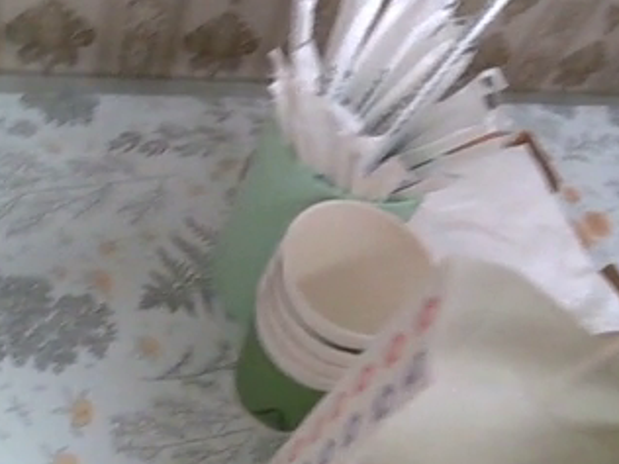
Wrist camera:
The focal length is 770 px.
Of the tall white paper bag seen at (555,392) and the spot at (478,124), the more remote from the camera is the spot at (478,124).
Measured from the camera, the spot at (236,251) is 50.8 centimetres away.
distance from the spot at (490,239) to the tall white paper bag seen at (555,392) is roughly 32.3 centimetres
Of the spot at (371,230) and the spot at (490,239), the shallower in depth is the spot at (371,230).
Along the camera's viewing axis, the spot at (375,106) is 47.4 centimetres out.
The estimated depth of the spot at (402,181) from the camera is 39.4 centimetres.
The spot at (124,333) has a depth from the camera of 50.4 centimetres.
